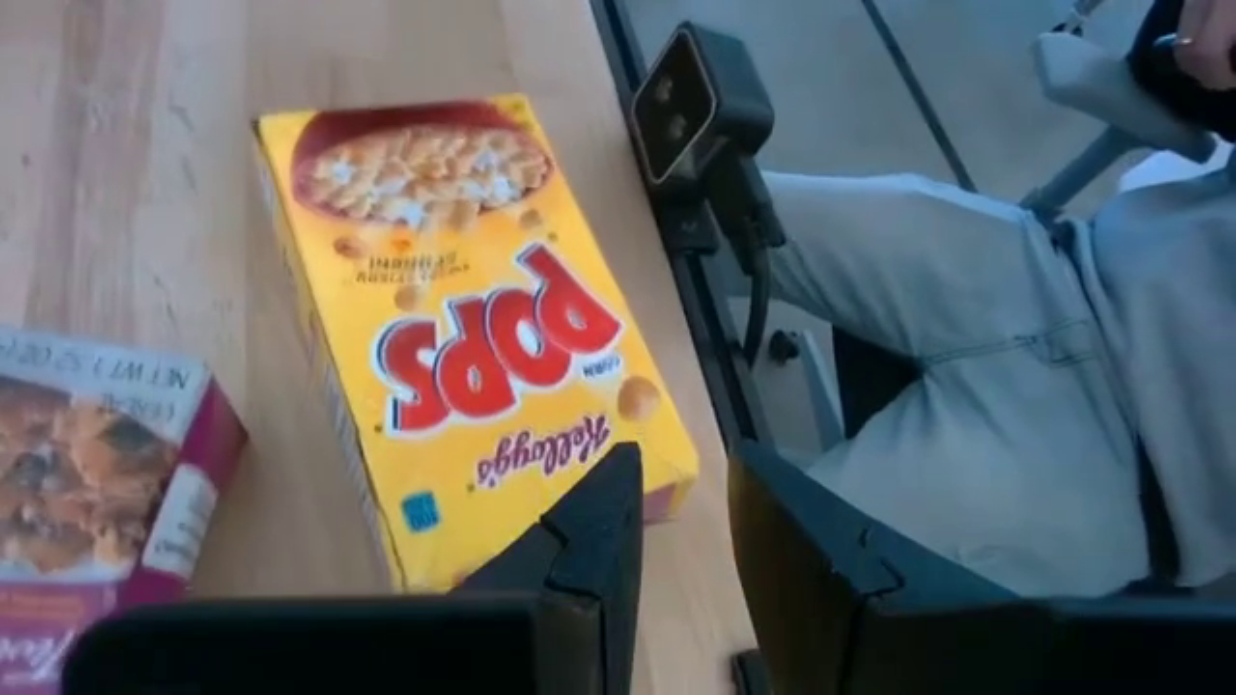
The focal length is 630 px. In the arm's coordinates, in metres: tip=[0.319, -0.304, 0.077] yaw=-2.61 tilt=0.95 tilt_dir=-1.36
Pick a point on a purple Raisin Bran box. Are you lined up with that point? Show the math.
Purple Raisin Bran box: at (122, 433)
Going straight down, the gripper lands at: (548, 553)
Error right in the image: about -0.092 m
Error up in the image: about 0.005 m
Image right, in the arm's axes = (cos(yaw), sin(yaw)) = (cos(-2.61), sin(-2.61)) = (-0.862, -0.507)
Image up, in the arm's axes = (-sin(yaw), cos(yaw)) = (0.507, -0.862)
Move = error right * image right + error up * image up = -0.092 * (-0.862, -0.507) + 0.005 * (0.507, -0.862) = (0.082, 0.042) m
Target = tip + move = (0.319, -0.304) + (0.082, 0.042) = (0.401, -0.262) m
Length of the move = sqrt(0.082^2 + 0.042^2) = 0.092 m
Lined up (within 0.02 m)? 0.092 >= 0.02, so no
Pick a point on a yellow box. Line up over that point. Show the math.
Yellow box: at (477, 350)
Going straight down, the gripper lands at: (548, 553)
Error right in the image: about -0.032 m
Error up in the image: about 0.034 m
Image right, in the arm's axes = (cos(yaw), sin(yaw)) = (cos(-2.61), sin(-2.61)) = (-0.862, -0.507)
Image up, in the arm's axes = (-sin(yaw), cos(yaw)) = (0.507, -0.862)
Move = error right * image right + error up * image up = -0.032 * (-0.862, -0.507) + 0.034 * (0.507, -0.862) = (0.045, -0.013) m
Target = tip + move = (0.319, -0.304) + (0.045, -0.013) = (0.364, -0.317) m
Length of the move = sqrt(0.045^2 + (-0.013)^2) = 0.047 m
Already lined up (within 0.02 m)? 0.047 >= 0.02, so no
